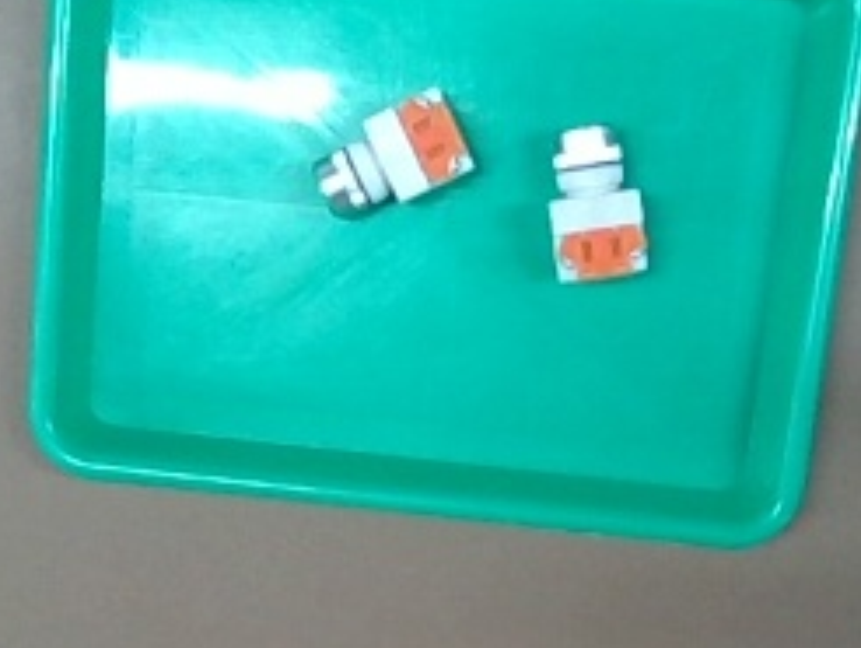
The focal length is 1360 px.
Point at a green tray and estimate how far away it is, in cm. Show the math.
Pixel: (239, 338)
Edge pixels: (46, 174), (837, 247)
Span in the image = sqrt((837 - 46)**2 + (247 - 174)**2) = 794 px
Physical span ~ 33.4 cm
Depth = focal length * physical span / span in the image = 1360 * 33.4 / 794 = 57.2 cm
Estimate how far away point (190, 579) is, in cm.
62.7
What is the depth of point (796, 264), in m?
0.576
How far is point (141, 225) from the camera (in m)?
0.598
